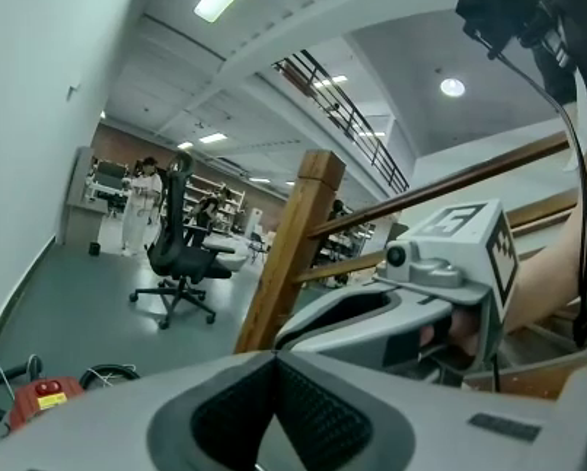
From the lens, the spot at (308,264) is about 1.036 meters away.
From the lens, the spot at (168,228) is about 1.340 meters away.
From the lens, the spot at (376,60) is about 3.788 meters away.
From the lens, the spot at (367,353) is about 0.103 meters away.
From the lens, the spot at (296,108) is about 3.011 meters away.
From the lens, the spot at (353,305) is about 0.171 meters away.
